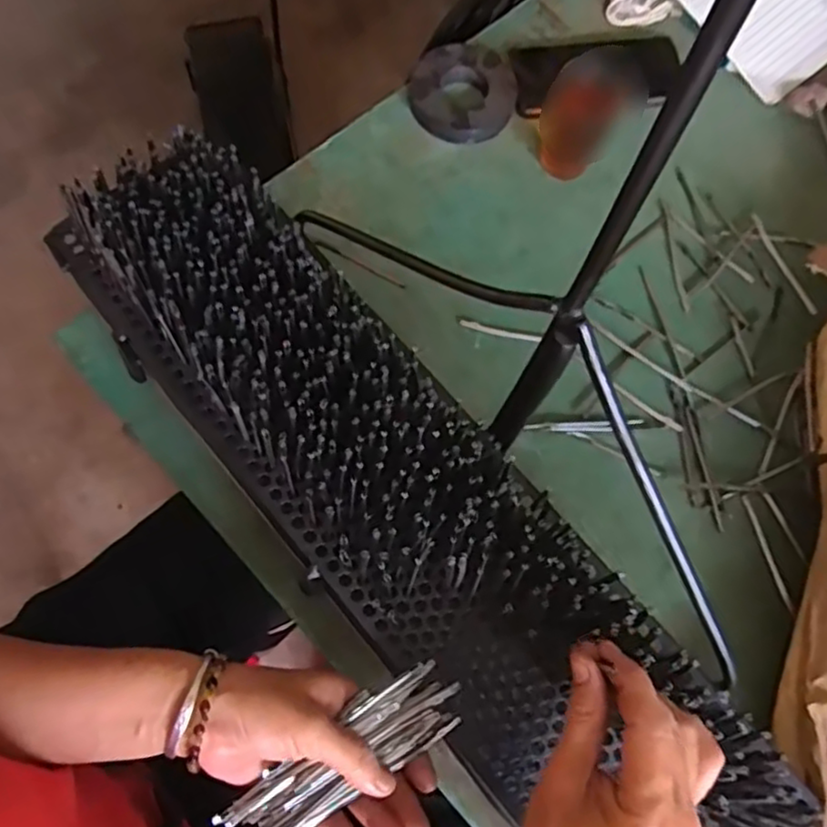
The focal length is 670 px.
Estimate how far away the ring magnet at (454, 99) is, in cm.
61.1
